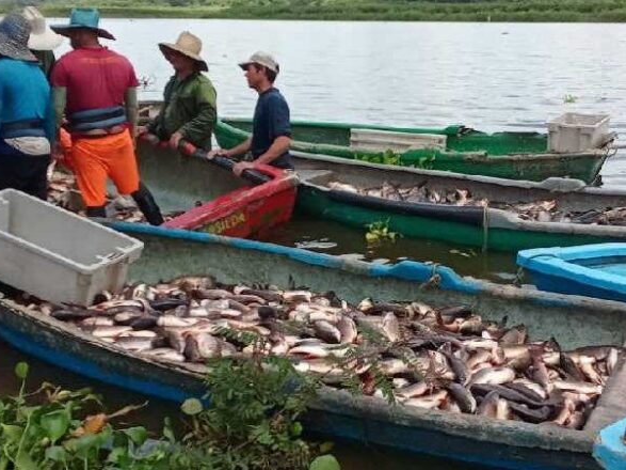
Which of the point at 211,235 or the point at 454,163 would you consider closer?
the point at 211,235

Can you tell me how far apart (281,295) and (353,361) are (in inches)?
57.4

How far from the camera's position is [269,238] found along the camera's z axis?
33.0ft

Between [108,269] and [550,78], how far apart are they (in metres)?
29.4

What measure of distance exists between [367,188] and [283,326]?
5227 millimetres

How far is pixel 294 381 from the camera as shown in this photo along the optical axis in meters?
4.83

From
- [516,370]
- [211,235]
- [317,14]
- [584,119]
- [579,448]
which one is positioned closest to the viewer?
[579,448]

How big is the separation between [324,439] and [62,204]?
475 cm

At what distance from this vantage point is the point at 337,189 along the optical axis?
10.2 metres

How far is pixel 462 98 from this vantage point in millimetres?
27552

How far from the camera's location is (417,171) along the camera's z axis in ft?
34.5

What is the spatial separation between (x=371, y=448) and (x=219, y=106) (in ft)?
69.5

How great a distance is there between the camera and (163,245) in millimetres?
7340

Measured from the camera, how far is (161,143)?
10150 millimetres

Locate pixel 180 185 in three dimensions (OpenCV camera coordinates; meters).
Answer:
(-1.62, -0.61, 10.87)

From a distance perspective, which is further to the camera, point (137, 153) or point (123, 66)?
point (137, 153)

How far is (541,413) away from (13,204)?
4410 mm

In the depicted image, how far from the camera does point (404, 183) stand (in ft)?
34.8

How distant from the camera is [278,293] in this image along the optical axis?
21.5 feet

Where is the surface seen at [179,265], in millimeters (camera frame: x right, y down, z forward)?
(-1100, 251, 7306)

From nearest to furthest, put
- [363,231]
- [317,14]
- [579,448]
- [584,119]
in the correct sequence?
[579,448] → [363,231] → [584,119] → [317,14]

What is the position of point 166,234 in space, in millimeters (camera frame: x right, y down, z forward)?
(-1203, -4, 7295)

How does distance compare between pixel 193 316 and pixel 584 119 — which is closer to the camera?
pixel 193 316
